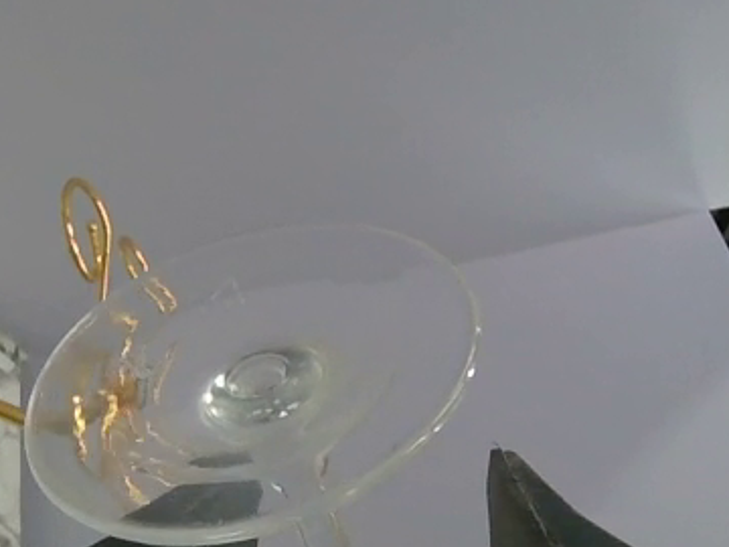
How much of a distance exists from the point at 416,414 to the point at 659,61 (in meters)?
0.776

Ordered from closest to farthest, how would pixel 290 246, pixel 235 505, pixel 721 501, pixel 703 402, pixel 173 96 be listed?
pixel 235 505 < pixel 290 246 < pixel 173 96 < pixel 721 501 < pixel 703 402

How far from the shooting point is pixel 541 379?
37.92 inches

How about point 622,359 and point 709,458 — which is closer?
point 709,458

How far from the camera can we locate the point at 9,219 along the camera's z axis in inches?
33.13

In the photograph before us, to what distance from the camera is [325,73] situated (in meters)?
0.736

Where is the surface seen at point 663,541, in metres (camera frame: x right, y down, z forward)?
(0.332, 0.297, 0.836)

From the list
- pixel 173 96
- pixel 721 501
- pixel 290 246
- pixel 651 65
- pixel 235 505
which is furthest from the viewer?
pixel 721 501

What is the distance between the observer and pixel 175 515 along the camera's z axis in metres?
0.102

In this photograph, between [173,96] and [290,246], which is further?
[173,96]

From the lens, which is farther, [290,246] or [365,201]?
[365,201]

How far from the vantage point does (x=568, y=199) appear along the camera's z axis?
972 millimetres

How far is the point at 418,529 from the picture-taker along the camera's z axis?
2.944 ft

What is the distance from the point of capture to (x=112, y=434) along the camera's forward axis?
112 millimetres

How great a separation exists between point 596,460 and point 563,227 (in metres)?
0.306

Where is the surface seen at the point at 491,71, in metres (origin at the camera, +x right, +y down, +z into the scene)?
(0.120, -0.187, 0.764)

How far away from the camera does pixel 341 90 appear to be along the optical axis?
75.6 cm

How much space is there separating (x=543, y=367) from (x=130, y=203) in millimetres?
516

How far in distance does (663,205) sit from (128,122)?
657 millimetres

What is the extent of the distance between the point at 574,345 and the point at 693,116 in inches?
11.77

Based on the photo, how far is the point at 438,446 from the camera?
37.25 inches

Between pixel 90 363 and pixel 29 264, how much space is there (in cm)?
85.4

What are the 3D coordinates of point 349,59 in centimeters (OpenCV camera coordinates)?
(-1.2, -18.7, 72.6)
